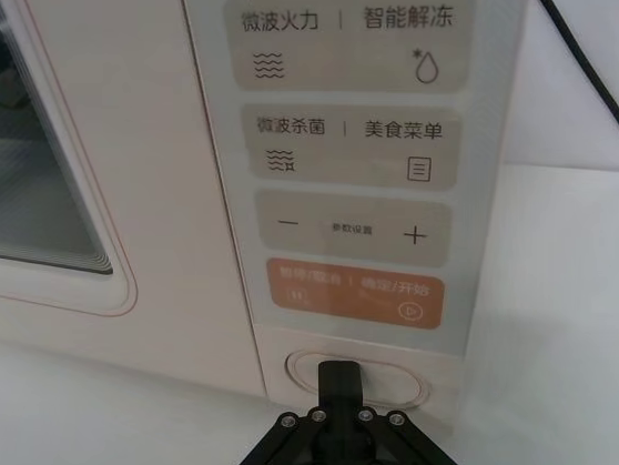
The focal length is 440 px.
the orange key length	2 in
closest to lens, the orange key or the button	the orange key
